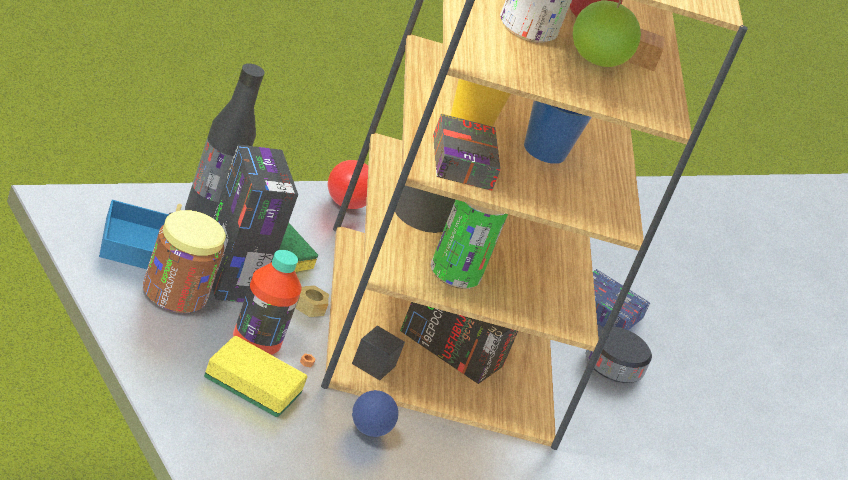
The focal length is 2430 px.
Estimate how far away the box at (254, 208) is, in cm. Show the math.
Real size ~ 20.3 cm
Edges: (224, 300), (274, 149)
Size in the image = sqrt((274 - 224)**2 + (300 - 149)**2) = 159 px
Distance = focal length * real size / size in the image = 2430 * 20.3 / 159 = 310.2 cm
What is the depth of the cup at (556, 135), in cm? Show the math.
Real size ~ 6.1 cm
Edges: (528, 128), (576, 141)
Size in the image = sqrt((576 - 528)**2 + (141 - 128)**2) = 50 px
Distance = focal length * real size / size in the image = 2430 * 6.1 / 50 = 296.5 cm
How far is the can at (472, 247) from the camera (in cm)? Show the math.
Real size ~ 6.5 cm
Edges: (441, 235), (490, 254)
Size in the image = sqrt((490 - 441)**2 + (254 - 235)**2) = 53 px
Distance = focal length * real size / size in the image = 2430 * 6.5 / 53 = 298.0 cm
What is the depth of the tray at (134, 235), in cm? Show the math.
Real size ~ 6.8 cm
Edges: (104, 227), (155, 241)
Size in the image = sqrt((155 - 104)**2 + (241 - 227)**2) = 53 px
Distance = focal length * real size / size in the image = 2430 * 6.8 / 53 = 311.8 cm
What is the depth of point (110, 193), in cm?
322.5
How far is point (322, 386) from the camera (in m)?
3.02
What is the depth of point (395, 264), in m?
3.00
